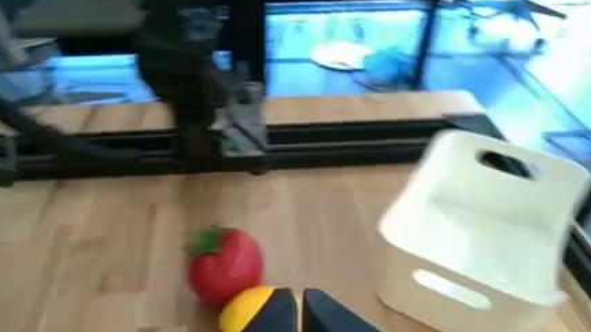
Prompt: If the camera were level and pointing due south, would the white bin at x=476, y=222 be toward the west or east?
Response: west

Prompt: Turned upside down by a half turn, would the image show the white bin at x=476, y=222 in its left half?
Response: yes

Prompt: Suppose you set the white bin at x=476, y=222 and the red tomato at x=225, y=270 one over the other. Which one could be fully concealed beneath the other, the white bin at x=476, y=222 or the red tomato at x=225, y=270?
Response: the red tomato

